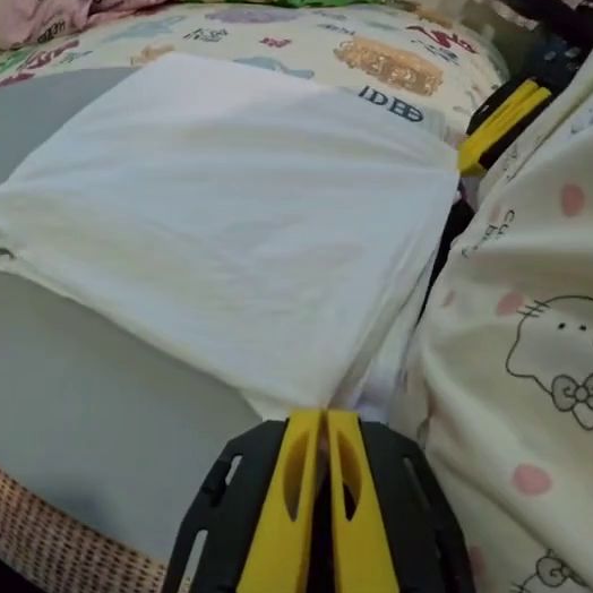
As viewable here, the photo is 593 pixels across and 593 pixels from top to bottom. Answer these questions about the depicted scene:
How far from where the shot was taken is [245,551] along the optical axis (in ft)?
0.181

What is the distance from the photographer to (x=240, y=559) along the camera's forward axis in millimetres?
53

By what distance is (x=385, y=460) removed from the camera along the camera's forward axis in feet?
0.269

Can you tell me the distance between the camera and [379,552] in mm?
53

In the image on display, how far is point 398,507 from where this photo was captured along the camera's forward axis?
0.214ft
